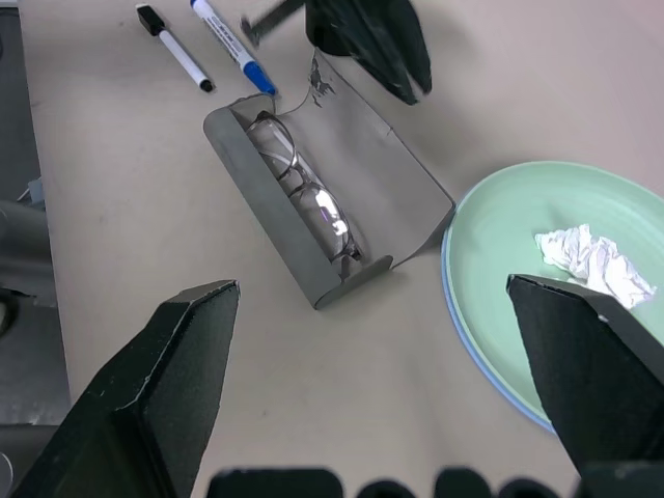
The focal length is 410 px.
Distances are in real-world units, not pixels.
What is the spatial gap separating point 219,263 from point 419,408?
14.8 cm

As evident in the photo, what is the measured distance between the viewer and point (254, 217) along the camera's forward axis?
0.278m

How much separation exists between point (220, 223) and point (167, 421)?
0.215 m

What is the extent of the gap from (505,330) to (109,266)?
0.248m

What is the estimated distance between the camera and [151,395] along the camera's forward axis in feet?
0.199

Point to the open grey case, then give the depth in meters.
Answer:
[330, 206], 0.270 meters

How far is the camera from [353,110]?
297mm

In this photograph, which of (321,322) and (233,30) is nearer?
(321,322)

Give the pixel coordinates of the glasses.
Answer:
[301,192]

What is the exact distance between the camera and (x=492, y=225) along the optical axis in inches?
11.02

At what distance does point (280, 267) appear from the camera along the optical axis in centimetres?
26.2

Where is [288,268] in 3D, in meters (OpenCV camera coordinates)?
(-0.023, 0.012, 0.246)

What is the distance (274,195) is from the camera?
26.3cm

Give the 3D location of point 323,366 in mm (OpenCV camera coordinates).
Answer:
(-2, 69, 236)

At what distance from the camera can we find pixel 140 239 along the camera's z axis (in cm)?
26.1

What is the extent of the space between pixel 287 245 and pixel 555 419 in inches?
7.20

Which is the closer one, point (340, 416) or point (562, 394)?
point (562, 394)

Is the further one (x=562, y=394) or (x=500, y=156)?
(x=500, y=156)

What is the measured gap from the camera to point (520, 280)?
10.0cm
